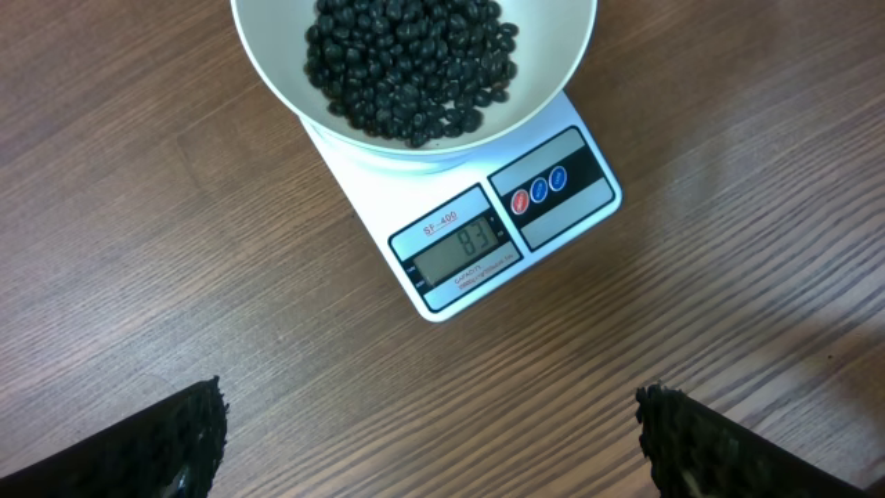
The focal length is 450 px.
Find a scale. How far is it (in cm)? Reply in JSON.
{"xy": [465, 222], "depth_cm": 27.8}
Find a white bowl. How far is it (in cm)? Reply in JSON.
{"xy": [555, 21], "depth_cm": 23.8}
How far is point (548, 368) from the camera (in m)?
0.30
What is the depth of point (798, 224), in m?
0.31
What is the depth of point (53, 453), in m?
0.27
